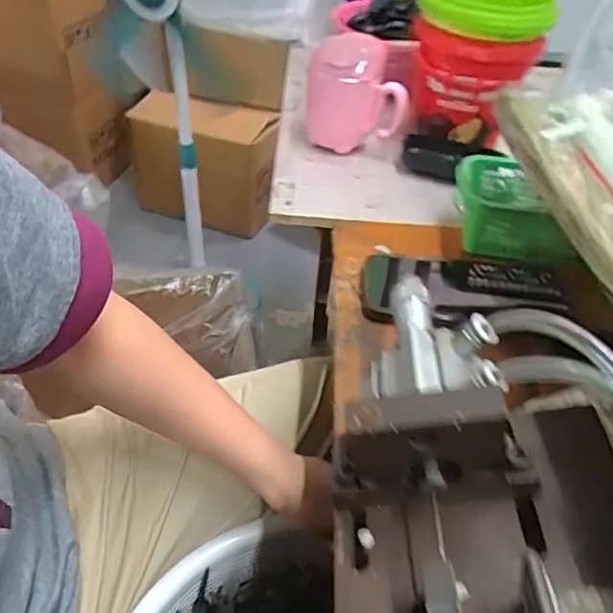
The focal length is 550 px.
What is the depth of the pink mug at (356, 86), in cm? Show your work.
Endpoints: (349, 31), (349, 153)
True size ≈ 13.6 cm
Size in pixels = 153 − 31 = 122 px
Depth = focal length × true size / size in pixels = 550 × 13.6 / 122 = 61.3 cm
